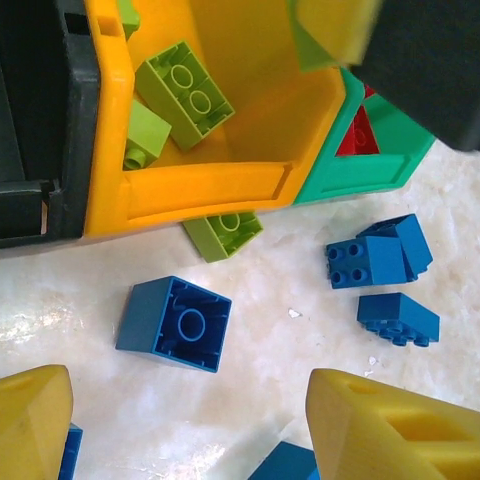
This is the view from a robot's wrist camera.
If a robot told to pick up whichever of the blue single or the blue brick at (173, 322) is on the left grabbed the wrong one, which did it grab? The blue single
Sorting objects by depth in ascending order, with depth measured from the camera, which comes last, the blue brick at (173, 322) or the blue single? The blue single
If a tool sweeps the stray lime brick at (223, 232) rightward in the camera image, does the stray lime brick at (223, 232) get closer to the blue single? Yes
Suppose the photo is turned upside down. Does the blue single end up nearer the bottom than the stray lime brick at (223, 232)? No
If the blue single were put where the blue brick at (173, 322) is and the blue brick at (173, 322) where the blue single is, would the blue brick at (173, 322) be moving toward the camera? No
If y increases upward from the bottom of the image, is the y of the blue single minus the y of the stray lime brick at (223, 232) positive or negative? Negative
